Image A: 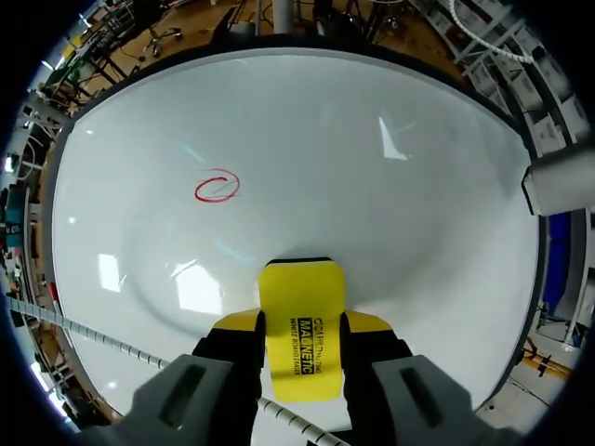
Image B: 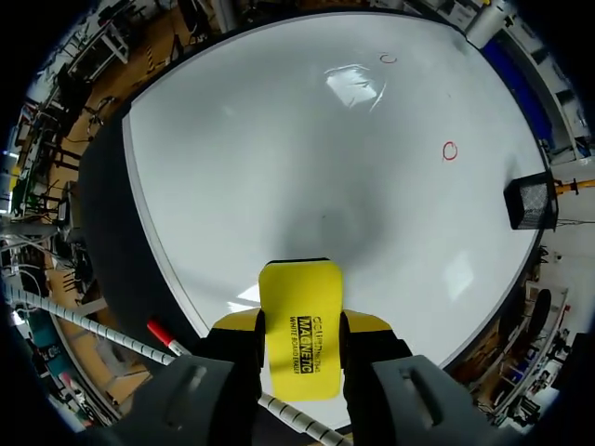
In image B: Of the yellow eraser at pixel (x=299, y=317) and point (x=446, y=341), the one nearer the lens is the yellow eraser at pixel (x=299, y=317).
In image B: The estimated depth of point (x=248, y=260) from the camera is 6.8 in.
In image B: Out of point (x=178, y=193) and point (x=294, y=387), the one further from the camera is point (x=178, y=193).
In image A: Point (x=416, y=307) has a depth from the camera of 5.3 in.
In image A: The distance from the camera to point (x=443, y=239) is 5.4 in.
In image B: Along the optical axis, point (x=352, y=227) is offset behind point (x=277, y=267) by 2.8 in.
